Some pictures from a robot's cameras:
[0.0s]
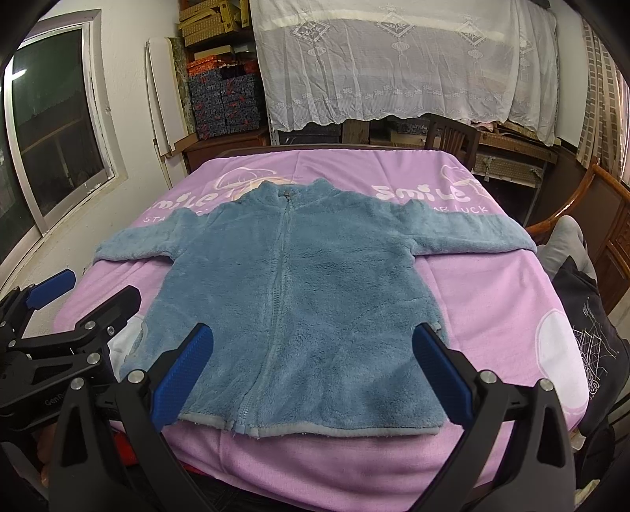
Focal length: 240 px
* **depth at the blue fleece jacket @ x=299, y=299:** 27 cm
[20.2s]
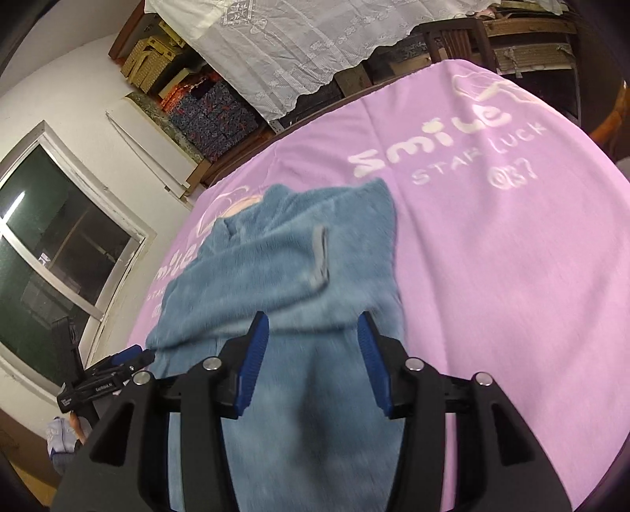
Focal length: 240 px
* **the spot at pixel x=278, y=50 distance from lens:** 79 cm
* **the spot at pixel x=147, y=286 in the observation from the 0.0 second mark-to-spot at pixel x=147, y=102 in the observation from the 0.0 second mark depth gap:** 69 cm
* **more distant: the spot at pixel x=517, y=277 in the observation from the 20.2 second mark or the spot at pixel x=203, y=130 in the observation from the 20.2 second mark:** The spot at pixel x=203, y=130 in the observation from the 20.2 second mark
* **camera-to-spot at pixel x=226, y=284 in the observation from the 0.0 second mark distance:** 30 cm
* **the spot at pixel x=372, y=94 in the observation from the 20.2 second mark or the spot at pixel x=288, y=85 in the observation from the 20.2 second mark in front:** The spot at pixel x=372, y=94 in the observation from the 20.2 second mark
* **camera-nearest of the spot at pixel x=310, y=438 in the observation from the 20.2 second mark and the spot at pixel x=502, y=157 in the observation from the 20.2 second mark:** The spot at pixel x=310, y=438 in the observation from the 20.2 second mark
